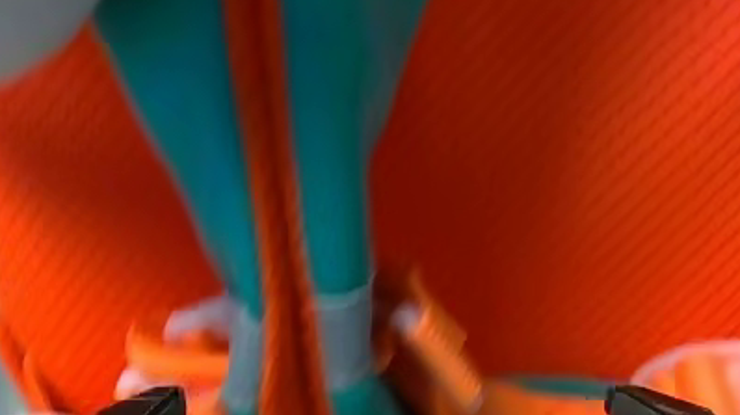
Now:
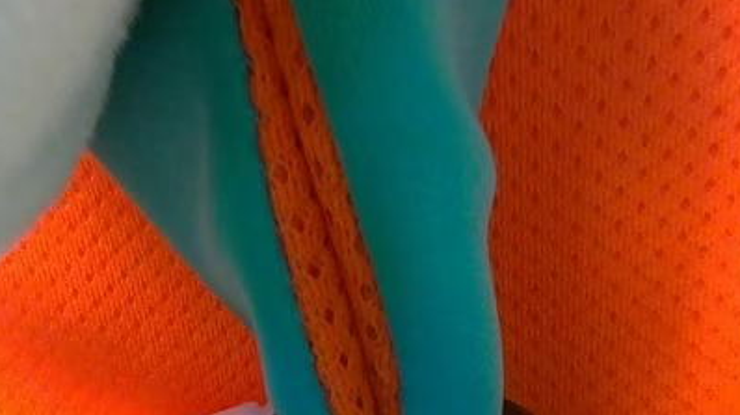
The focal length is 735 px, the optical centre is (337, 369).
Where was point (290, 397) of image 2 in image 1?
moved
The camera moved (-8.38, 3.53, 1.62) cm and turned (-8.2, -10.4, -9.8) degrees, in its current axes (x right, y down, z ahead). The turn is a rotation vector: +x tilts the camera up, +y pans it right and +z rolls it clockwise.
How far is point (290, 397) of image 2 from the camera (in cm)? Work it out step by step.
Match in image 1: it moved, so can't triangulate
Estimated depth ≈ 7.8 cm
